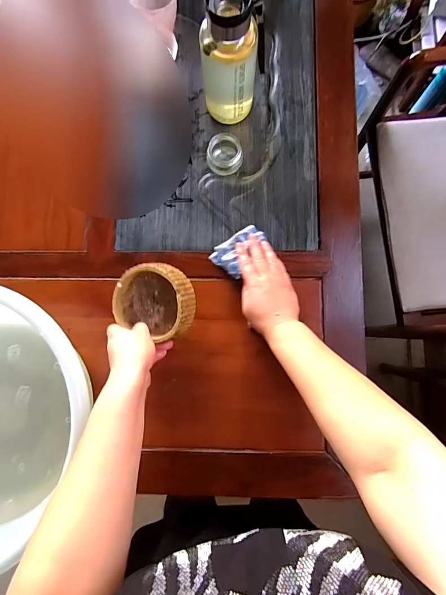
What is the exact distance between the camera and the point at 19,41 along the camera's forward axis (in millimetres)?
651

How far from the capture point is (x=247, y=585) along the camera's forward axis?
9.80 inches

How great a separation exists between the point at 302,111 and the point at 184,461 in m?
0.648

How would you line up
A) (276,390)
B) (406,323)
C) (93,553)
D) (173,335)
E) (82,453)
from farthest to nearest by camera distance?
(406,323) → (276,390) → (173,335) → (82,453) → (93,553)

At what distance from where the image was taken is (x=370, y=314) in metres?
1.092

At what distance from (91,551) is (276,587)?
176 millimetres

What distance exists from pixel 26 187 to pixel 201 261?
0.363m

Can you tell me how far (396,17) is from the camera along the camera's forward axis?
4.007ft

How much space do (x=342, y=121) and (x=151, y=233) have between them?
1.325 ft

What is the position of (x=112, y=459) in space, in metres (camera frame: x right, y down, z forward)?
(-0.118, 0.174, 0.347)

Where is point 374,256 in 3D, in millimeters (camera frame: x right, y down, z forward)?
(501, -137, 1068)

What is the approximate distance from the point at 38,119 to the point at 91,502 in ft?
2.250

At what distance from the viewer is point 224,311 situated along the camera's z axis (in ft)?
1.823

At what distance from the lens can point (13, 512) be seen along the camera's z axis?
46.0 centimetres

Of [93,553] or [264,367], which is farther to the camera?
[264,367]

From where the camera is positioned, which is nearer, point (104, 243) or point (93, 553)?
point (93, 553)

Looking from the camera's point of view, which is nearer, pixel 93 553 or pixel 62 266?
pixel 93 553

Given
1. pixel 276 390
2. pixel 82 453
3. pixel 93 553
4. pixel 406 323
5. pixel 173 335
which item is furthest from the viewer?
pixel 406 323

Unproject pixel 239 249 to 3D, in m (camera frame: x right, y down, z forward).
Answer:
(0.027, -0.081, 0.551)

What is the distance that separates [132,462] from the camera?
0.366 m

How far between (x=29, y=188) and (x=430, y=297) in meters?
0.908

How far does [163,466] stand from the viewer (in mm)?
506

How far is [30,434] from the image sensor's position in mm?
483
